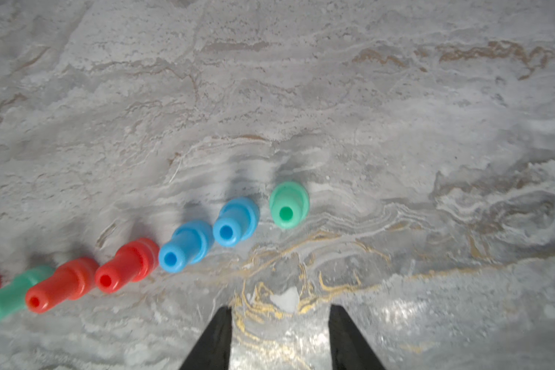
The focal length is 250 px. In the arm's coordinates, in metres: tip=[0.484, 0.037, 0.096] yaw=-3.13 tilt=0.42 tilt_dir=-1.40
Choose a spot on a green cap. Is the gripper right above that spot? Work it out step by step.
Green cap: at (1, 302)
Spot straight below the gripper: (292, 249)
Gap right in the picture ~ -0.192 m
Gap up in the picture ~ -0.030 m
Picture right, in the arm's axes = (cos(yaw), sin(yaw)) = (cos(-3.13), sin(-3.13)) = (-1.000, -0.012)
Picture up, in the arm's axes = (-sin(yaw), cos(yaw)) = (0.012, -1.000)
Move = gap right * picture right + gap up * picture up = -0.192 * (-1.000, -0.012) + (-0.030) * (0.012, -1.000) = (0.192, 0.032) m
Goal = tip + move = (0.484, 0.037) + (0.192, 0.032) = (0.676, 0.069) m
Length of the move = sqrt(0.192**2 + 0.032**2) = 0.195 m
Lined up (within 0.02 m)? 0.195 >= 0.02, so no
